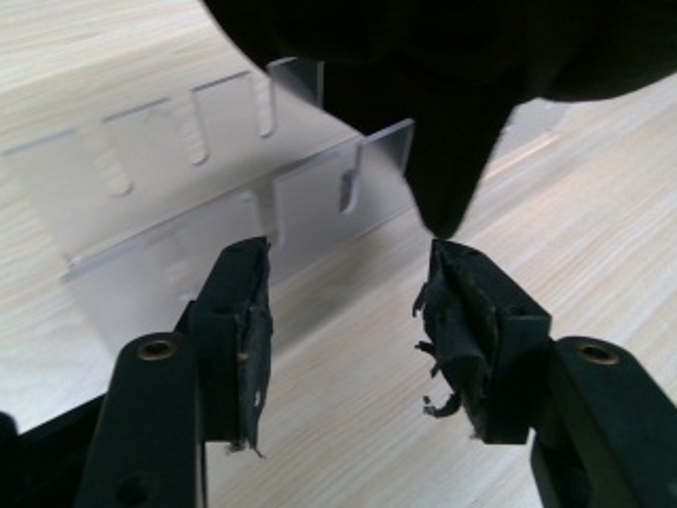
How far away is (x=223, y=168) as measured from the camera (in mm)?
234

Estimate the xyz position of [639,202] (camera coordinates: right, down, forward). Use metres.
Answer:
(0.180, -0.031, 0.284)

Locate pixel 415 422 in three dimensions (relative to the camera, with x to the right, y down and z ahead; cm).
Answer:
(3.1, 6.9, 19.1)

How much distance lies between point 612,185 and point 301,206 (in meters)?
0.213

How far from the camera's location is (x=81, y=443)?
0.064 m

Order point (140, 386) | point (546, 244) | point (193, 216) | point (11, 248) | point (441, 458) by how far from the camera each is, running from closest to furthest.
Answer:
point (140, 386)
point (193, 216)
point (441, 458)
point (11, 248)
point (546, 244)

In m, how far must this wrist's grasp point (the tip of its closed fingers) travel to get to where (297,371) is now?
0.097

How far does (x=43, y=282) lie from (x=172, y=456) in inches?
7.87

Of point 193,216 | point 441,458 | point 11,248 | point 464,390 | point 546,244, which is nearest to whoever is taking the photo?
point 464,390

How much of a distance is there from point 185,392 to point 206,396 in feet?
0.054

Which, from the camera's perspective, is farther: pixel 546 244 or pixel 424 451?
pixel 546 244

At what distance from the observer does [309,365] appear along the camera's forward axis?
20.0 cm

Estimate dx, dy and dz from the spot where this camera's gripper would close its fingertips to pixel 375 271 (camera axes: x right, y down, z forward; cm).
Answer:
(1.6, 0.2, 12.0)

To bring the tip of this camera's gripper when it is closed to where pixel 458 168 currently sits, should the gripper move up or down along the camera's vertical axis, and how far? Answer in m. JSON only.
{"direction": "up", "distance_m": 0.036}

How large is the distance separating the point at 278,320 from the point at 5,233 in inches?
5.85

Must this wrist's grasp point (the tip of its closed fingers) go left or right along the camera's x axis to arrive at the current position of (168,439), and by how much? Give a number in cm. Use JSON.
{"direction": "left", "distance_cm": 2.3}

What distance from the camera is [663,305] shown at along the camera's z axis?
24.0cm

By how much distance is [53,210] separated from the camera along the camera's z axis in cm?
18.7

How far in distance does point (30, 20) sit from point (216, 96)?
0.253 metres

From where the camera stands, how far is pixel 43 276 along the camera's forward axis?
8.34 inches

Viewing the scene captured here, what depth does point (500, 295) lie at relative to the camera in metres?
0.084

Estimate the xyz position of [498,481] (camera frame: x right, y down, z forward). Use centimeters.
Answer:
(6.1, 8.8, 18.0)

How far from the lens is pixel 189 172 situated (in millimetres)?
223

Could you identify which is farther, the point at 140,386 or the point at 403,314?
the point at 403,314

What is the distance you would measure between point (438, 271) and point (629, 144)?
27.6cm

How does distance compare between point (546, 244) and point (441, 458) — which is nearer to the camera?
point (441, 458)

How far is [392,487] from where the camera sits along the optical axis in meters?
0.175
